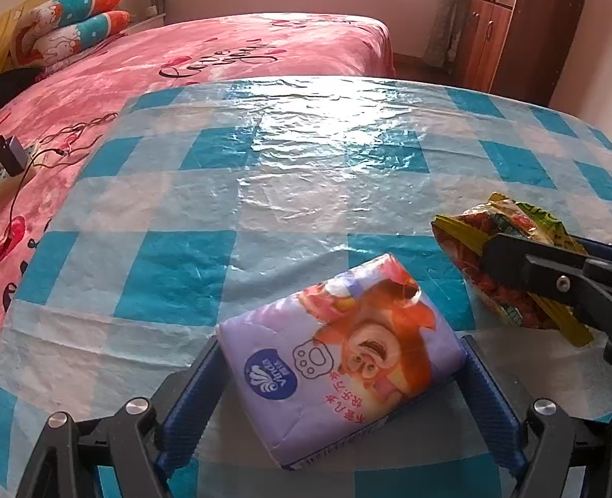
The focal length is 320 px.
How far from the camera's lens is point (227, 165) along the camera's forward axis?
0.203m

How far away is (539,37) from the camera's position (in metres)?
0.820

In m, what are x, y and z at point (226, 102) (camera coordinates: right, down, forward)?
(-0.077, -0.135, 0.269)

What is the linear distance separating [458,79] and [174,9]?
7.533ft

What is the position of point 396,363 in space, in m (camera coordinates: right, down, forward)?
(0.027, 0.035, 0.091)

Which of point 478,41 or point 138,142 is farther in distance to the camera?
point 478,41

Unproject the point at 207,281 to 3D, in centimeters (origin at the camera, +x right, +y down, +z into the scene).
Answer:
(-4.7, 1.5, 14.5)

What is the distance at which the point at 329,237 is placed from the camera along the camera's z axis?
16.0 centimetres

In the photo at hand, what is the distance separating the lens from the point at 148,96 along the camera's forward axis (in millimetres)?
305

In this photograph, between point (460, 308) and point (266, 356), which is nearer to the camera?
point (266, 356)

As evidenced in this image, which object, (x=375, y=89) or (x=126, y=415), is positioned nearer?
(x=126, y=415)

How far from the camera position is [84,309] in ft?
0.442

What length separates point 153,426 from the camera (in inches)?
2.65

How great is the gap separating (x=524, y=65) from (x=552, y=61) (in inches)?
5.68

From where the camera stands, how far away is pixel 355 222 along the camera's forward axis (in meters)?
0.165

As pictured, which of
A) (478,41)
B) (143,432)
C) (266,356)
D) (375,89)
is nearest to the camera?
(143,432)

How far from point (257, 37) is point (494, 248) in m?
0.986

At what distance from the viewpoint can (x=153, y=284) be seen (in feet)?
0.473

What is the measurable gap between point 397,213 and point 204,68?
64.2cm

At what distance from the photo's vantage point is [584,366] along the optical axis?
102 mm

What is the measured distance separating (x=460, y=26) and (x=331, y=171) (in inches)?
86.11

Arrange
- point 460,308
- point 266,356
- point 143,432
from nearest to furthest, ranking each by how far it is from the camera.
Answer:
point 143,432 → point 266,356 → point 460,308

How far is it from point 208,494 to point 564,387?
15.6 centimetres
